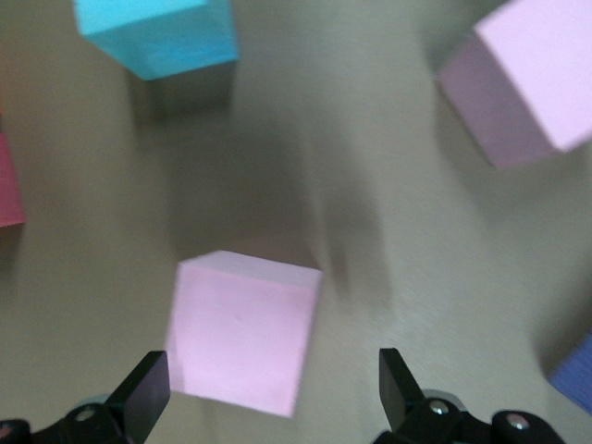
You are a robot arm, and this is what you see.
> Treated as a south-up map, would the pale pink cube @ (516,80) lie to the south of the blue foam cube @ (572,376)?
yes
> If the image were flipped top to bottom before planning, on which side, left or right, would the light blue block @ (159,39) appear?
left
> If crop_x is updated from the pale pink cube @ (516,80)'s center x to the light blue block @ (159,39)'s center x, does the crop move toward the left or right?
left
